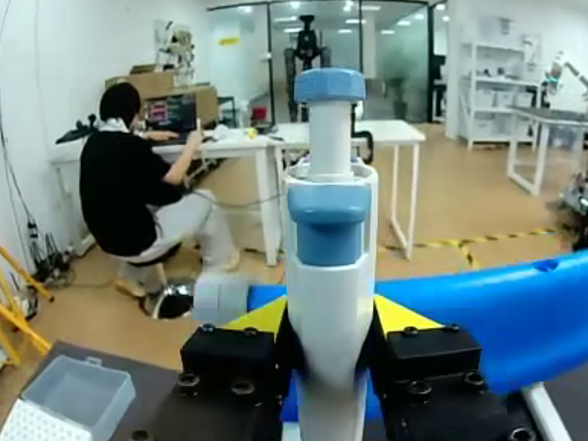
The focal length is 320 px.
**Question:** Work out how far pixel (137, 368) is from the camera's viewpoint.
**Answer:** ~38.0 centimetres

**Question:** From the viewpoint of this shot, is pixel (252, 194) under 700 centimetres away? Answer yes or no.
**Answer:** yes

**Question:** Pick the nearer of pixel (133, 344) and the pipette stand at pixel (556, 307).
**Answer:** the pipette stand at pixel (556, 307)

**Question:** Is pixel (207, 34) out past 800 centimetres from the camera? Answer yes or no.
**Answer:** no

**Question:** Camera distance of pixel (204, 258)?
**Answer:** ~180.9 centimetres

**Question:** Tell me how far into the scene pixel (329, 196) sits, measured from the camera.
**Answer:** ~8.3 centimetres

